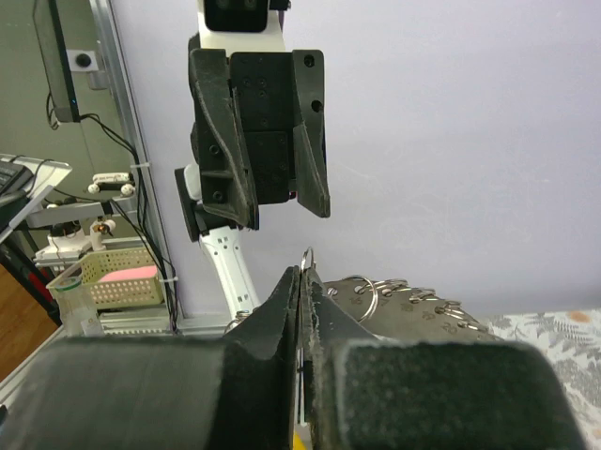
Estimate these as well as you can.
How far back from the lens is the surface at (x=69, y=211)? -> 73.8 centimetres
How far back from the lens is the surface at (x=22, y=349)? -> 189.5 centimetres
How far back from the lens is the surface at (x=435, y=159)? -> 73.8 centimetres
How far back from the lens is the surface at (x=51, y=307)? -> 151.4 centimetres
How far back from the lens is the surface at (x=52, y=371)? -> 3.3 centimetres
How far back from the lens is the surface at (x=3, y=135)? -> 235.8 centimetres
please estimate depth for the surface at (x=581, y=304) -> 84.2 centimetres
Now find how far the surface at (x=435, y=159) is from the surface at (x=69, y=211). -> 74.6 centimetres
